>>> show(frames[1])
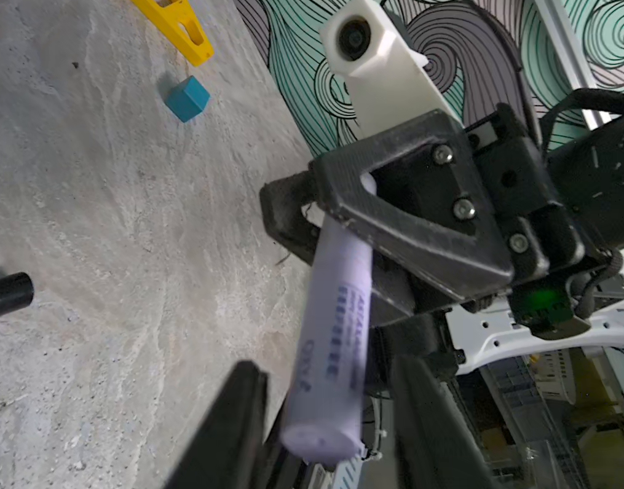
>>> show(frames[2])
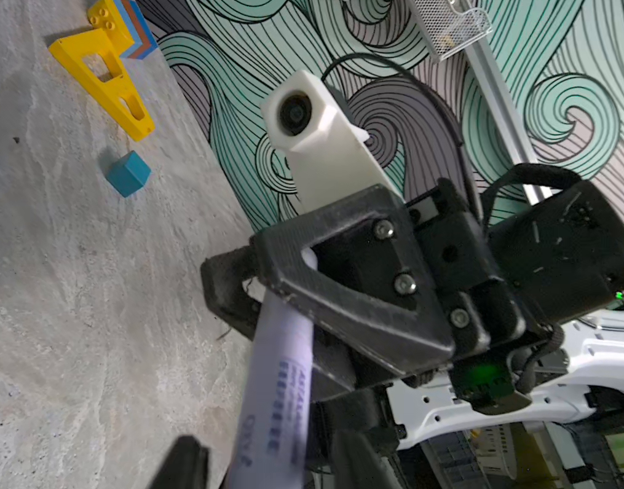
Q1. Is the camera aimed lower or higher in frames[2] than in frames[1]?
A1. higher

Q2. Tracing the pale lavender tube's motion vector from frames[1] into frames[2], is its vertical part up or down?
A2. down

